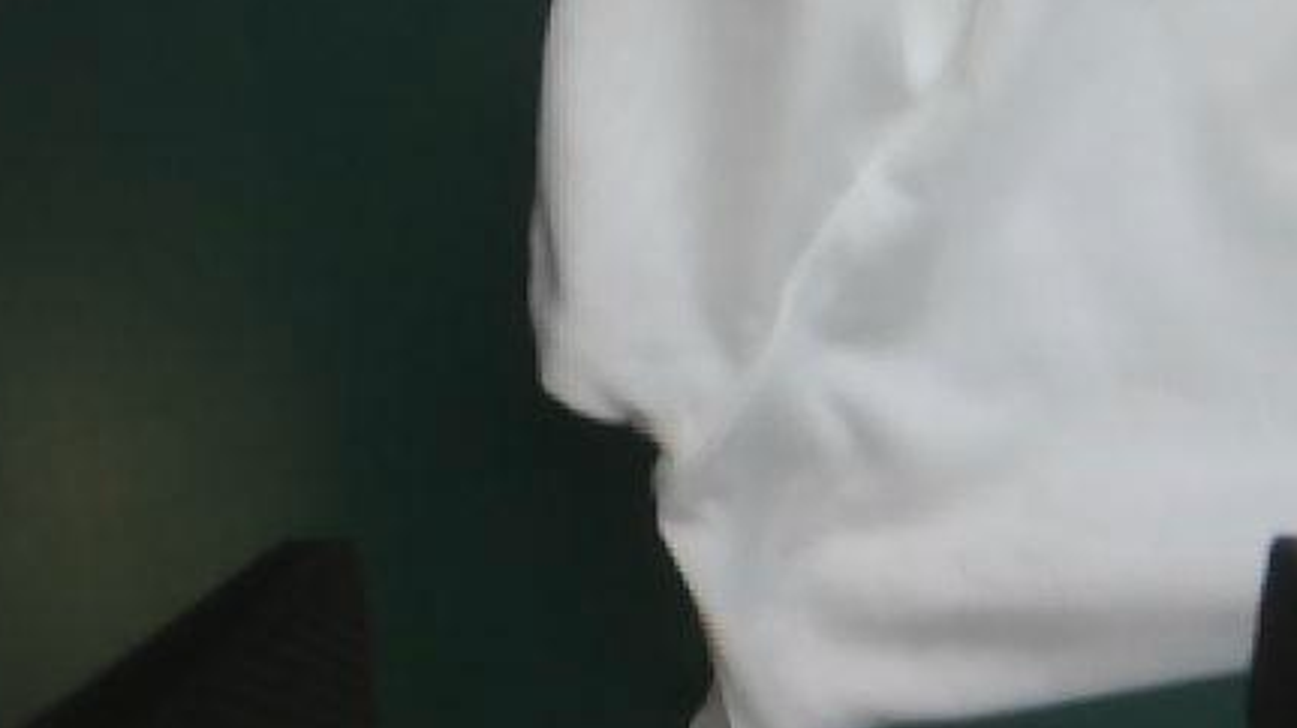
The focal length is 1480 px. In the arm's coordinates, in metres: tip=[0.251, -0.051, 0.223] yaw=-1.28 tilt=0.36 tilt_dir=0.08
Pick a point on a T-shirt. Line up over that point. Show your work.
T-shirt: at (1214, 148)
Going straight down, the gripper lands at: (760, 436)
Offset right in the image ≈ 0.083 m
Offset up in the image ≈ 0.046 m
Image right, in the arm's axes = (cos(yaw), sin(yaw)) = (cos(-1.28), sin(-1.28)) = (0.287, -0.958)
Image up, in the arm's axes = (-sin(yaw), cos(yaw)) = (0.958, 0.287)
Move = offset right · image right + offset up · image up = 0.083 · (0.287, -0.958) + 0.046 · (0.958, 0.287) = (0.068, -0.066) m
Goal = tip + move = (0.251, -0.051) + (0.068, -0.066) = (0.319, -0.117) m
Distance to move = √(0.068² + (-0.066)²) = 0.095 m
Lined up already (within 0.02 m)? 0.095 ≥ 0.02, so no
